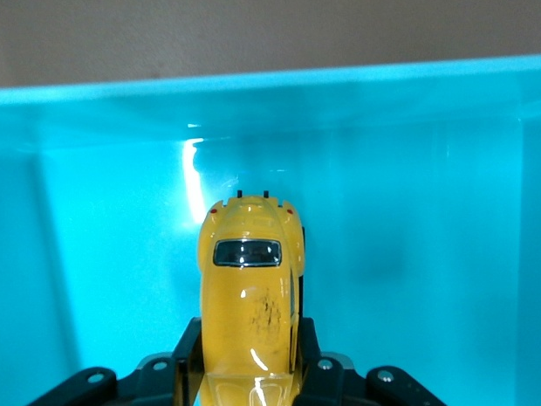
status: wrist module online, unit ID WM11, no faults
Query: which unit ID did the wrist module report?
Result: The wrist module reported unit ID WM11.
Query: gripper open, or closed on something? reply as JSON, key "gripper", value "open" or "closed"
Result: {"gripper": "closed"}
Query: Does the car at (249, 322) appear closer to the camera than the spot at pixel (438, 278) in this picture? Yes or no?
Result: Yes
Query: distance the car at (249, 322) and the spot at pixel (379, 82)
Result: Approximately 9.7 cm.
Query: Distance of the spot at pixel (448, 204) from the lens?
Result: Around 18.9 cm.
Query: Tell me the distance from the viewpoint to the spot at pixel (379, 82).
Result: Roughly 10.4 cm.
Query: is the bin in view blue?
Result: Yes, the bin is bright blue.
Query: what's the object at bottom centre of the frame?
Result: yellow toy car
